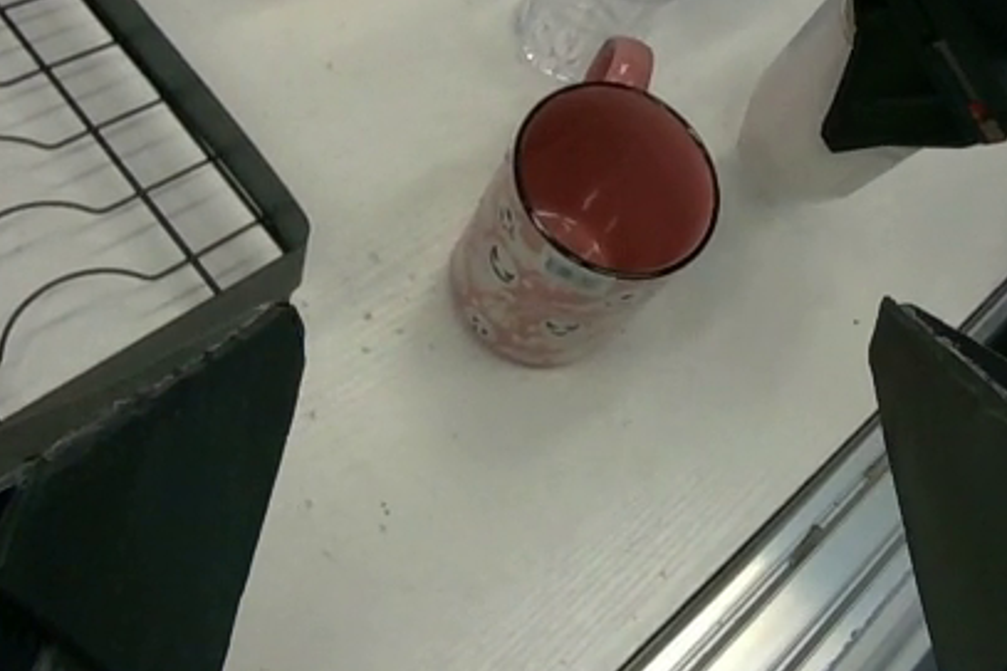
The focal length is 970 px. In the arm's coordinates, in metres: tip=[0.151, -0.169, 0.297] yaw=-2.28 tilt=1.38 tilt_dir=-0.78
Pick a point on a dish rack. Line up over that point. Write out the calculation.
Dish rack: at (53, 219)
Spot straight below the gripper: (354, 597)
Gap right in the image ≈ -0.145 m
Gap up in the image ≈ 0.141 m
Image right, in the arm's axes = (cos(yaw), sin(yaw)) = (cos(-2.28), sin(-2.28)) = (-0.651, -0.759)
Image up, in the arm's axes = (-sin(yaw), cos(yaw)) = (0.759, -0.651)
Move = gap right × image right + gap up × image up = -0.145 × (-0.651, -0.759) + 0.141 × (0.759, -0.651) = (0.201, 0.018) m
New position = tip + move = (0.151, -0.169) + (0.201, 0.018) = (0.352, -0.151) m
Length of the move = √(0.201² + 0.018²) = 0.202 m
Lined up already (within 0.02 m)? 0.202 ≥ 0.02, so no
